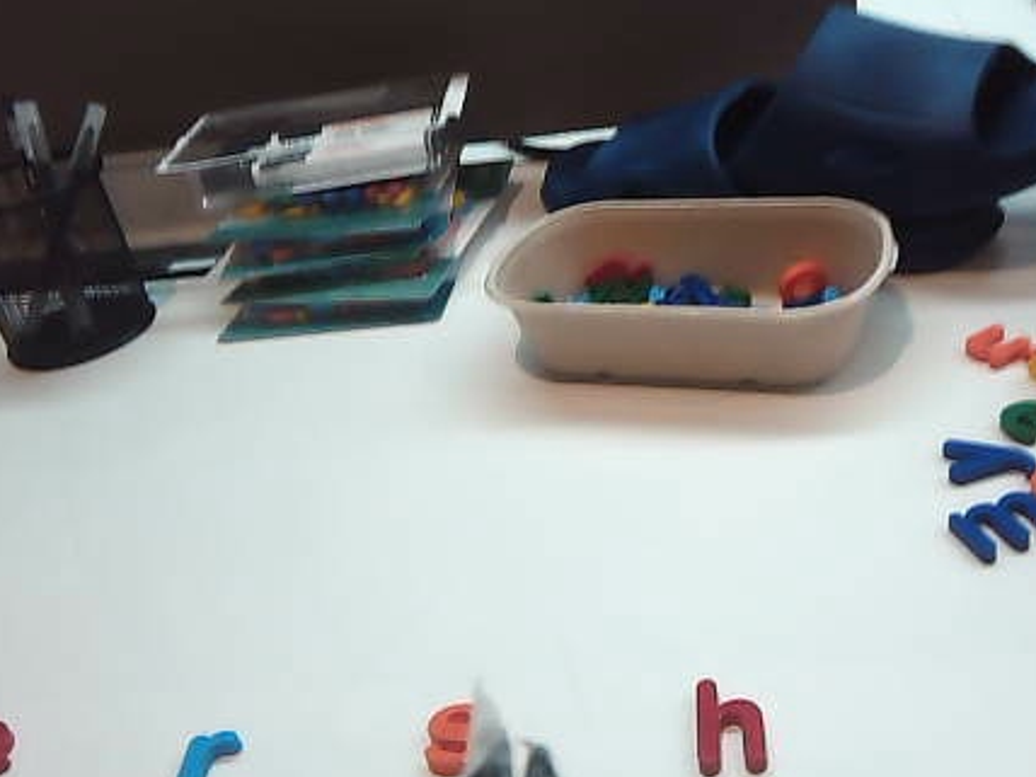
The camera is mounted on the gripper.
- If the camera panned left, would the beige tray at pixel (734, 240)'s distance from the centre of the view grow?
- Yes
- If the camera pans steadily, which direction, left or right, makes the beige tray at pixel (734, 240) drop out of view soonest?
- Left
